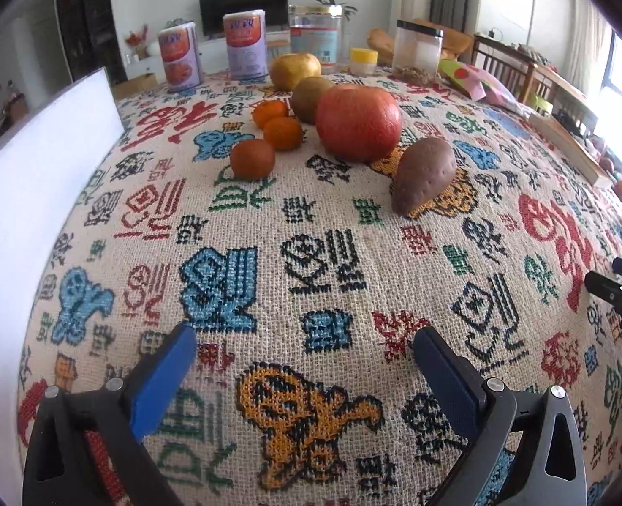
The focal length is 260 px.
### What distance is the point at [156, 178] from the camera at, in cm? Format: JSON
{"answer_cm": 18.3}

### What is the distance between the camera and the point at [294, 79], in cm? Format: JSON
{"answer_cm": 27.2}

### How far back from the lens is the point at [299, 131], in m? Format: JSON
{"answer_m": 0.192}

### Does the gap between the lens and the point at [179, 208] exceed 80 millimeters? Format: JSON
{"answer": true}

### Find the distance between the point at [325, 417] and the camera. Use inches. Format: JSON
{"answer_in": 3.6}

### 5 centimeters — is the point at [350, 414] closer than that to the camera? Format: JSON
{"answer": false}

